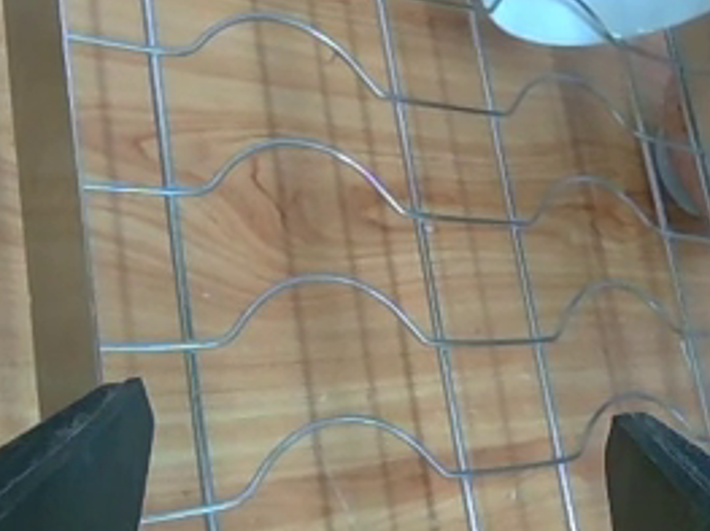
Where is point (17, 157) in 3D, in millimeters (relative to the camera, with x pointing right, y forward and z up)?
(-86, 272, 27)

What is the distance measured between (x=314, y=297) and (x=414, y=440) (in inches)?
2.26

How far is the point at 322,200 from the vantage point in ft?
1.157

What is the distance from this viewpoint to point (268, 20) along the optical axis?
36.1 centimetres

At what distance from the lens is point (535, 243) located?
416 mm

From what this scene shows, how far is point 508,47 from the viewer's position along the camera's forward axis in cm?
44.3

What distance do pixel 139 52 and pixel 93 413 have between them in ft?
0.699

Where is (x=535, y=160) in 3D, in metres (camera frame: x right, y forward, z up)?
(0.074, 0.431, 0.043)

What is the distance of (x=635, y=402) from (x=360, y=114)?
165 millimetres

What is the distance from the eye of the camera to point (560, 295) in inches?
16.40

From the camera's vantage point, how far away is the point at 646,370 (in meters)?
0.437

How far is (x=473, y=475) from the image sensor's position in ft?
1.175

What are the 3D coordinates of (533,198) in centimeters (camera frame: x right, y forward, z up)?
(7.2, 42.3, 2.7)

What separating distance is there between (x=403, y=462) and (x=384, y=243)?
0.247ft

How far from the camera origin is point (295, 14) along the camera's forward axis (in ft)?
1.218

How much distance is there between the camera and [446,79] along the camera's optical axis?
41.1 cm

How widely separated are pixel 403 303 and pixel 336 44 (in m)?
0.096
